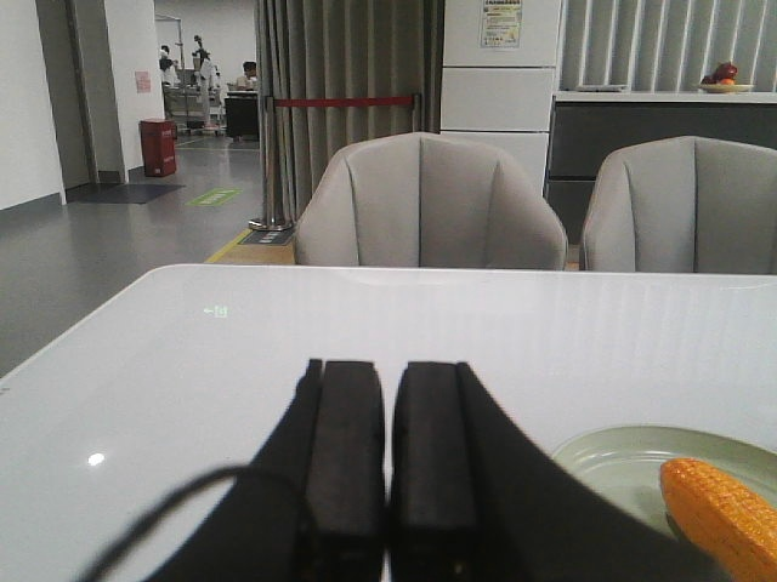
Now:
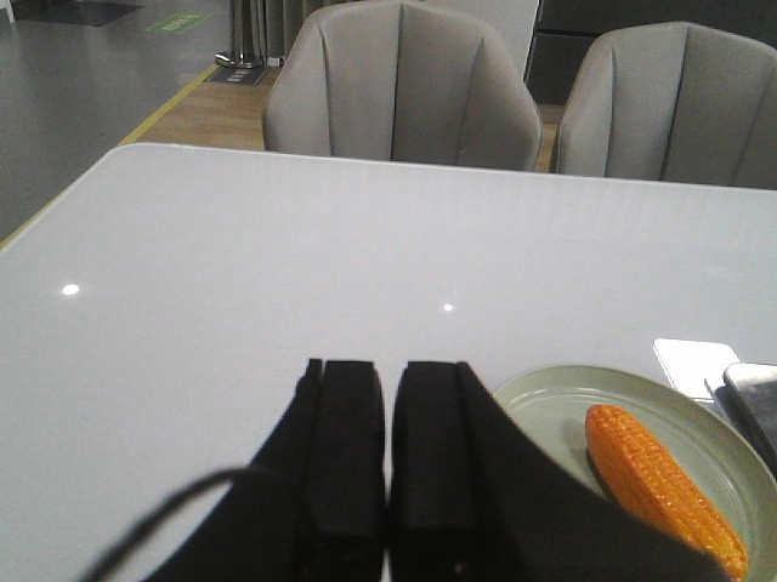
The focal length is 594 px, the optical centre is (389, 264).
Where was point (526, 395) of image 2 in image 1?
[589, 459]
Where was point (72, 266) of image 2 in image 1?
[104, 367]
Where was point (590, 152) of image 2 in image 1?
[618, 254]
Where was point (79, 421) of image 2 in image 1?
[100, 506]
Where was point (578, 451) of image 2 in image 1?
[657, 516]
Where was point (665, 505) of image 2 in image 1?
[771, 551]
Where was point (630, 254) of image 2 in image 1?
[678, 334]
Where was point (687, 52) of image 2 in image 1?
[698, 162]
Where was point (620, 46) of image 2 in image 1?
[632, 160]
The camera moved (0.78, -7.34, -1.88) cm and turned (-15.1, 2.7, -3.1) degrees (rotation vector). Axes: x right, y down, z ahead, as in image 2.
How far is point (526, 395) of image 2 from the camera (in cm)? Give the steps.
In image 1: (589, 459)
Lens distortion: small
Corrected for the turn = (589, 459) rotated by (15.1, -2.7, 3.1) degrees = (543, 303)
Shift in y = 303 - 395 = -92 px
Pixels from centre = 303 - 264 = 39 px
Depth = (focal length * move down - pixels from centre * move ahead) / shift = (594 * (-7.34) - 39 * (-1.88)) / (-92) = (-4359.96 - (-73.32)) / (-92) = -4286.64 / (-92) = 46.6 cm
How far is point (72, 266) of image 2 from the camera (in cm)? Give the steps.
In image 1: (104, 367)
Lens distortion: small
Corrected for the turn = (104, 367) rotated by (15.1, -2.7, 3.1) degrees = (70, 193)
Shift in y = 193 - 266 = -73 px
Pixels from centre = 193 - 264 = -71 px
Depth = (focal length * move down - pixels from centre * move ahead) / shift = (594 * (-7.34) - (-71) * (-1.88)) / (-73) = (-4359.96 - 133.48) / (-73) = -4493.44 / (-73) = 61.6 cm
